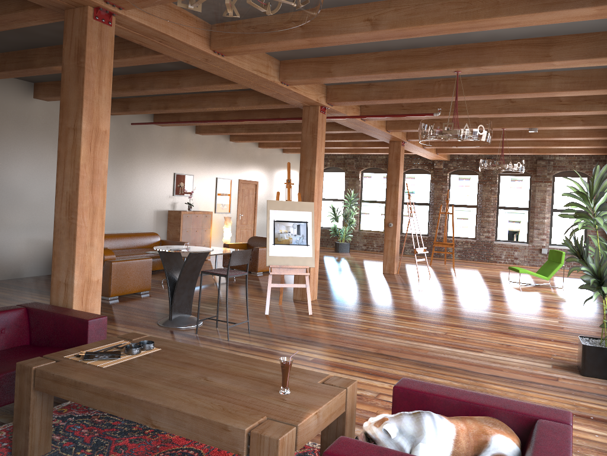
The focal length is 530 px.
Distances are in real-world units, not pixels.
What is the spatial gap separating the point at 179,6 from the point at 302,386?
2.01 m

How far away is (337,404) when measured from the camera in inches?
109

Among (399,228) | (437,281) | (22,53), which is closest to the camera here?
(22,53)

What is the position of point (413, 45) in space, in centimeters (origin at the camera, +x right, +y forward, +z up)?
(124, 594, 179)

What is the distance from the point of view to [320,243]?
723 inches

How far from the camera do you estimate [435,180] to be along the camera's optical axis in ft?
54.3

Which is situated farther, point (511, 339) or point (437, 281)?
point (437, 281)

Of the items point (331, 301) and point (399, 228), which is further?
point (399, 228)

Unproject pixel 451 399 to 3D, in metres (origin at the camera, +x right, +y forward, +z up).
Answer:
(0.75, 2.67, -0.99)

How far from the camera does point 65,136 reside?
4.41 metres

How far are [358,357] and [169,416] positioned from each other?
3.17 metres

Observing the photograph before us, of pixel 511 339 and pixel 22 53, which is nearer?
pixel 511 339

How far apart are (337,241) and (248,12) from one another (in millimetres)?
15878

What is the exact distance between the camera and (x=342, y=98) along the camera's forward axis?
8053mm

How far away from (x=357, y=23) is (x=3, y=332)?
391 cm

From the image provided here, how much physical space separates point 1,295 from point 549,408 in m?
7.45

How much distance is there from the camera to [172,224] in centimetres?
1225

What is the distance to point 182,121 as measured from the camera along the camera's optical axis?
10539 millimetres

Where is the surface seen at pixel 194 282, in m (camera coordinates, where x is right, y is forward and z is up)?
(-1.36, 6.52, -0.98)

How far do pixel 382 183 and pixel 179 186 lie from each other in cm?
750

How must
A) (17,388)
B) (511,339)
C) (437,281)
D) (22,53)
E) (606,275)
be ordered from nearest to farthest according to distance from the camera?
(17,388) → (606,275) → (511,339) → (22,53) → (437,281)

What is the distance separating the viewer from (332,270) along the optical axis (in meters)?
12.3

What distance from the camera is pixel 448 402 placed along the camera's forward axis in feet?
8.78
